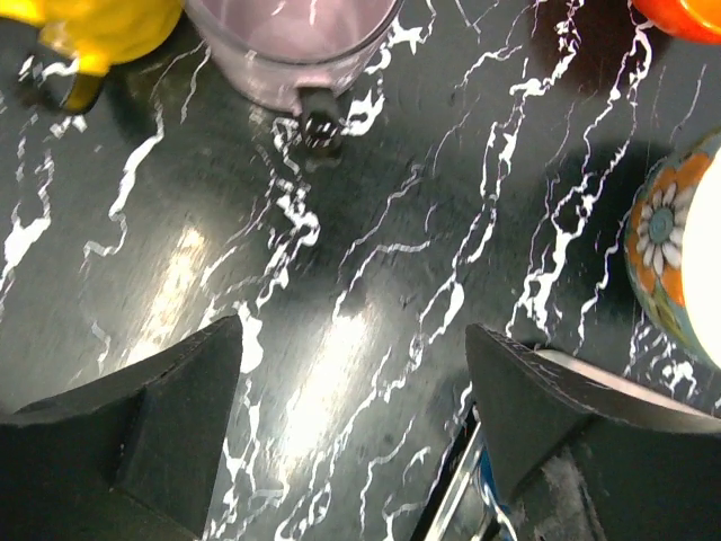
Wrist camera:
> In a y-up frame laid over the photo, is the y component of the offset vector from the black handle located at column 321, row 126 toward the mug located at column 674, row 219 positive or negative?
negative
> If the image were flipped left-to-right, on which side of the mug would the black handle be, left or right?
right
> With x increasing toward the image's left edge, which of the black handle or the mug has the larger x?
the black handle
